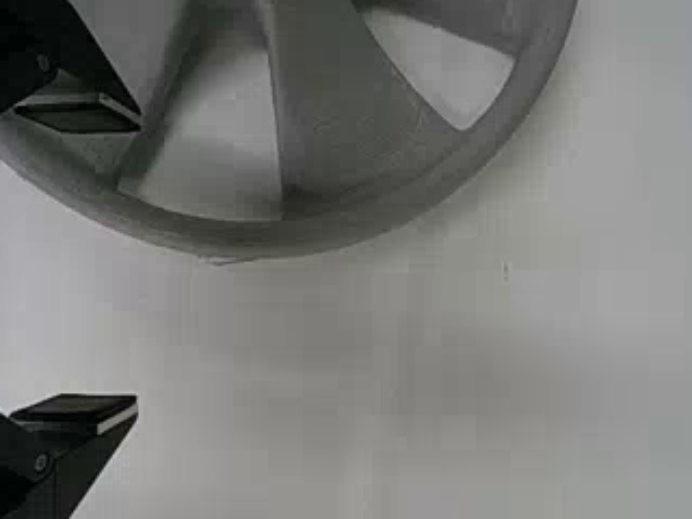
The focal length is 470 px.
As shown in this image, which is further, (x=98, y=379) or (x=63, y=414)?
(x=98, y=379)

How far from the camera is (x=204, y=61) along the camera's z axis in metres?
0.232

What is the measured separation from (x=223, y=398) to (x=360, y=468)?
81 mm

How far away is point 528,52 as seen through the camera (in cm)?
21.3

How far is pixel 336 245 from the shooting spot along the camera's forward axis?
0.204m

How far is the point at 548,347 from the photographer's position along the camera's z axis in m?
0.255

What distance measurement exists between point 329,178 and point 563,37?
123mm

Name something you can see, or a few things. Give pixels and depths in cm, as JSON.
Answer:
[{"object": "wheel", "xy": [342, 120], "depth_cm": 22.5}]

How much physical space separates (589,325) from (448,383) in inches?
3.38

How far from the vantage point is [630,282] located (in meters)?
0.260

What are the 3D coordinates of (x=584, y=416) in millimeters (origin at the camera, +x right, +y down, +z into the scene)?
(134, 88, 258)

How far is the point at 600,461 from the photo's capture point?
0.260 metres

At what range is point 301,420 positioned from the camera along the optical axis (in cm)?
24.1

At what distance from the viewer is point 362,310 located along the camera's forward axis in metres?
0.244

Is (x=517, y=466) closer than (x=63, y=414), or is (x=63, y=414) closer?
(x=63, y=414)

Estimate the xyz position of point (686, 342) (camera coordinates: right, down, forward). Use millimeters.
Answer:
(195, 48, 263)

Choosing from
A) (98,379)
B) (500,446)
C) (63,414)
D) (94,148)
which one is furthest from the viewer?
(500,446)

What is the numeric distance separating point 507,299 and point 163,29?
0.215 m
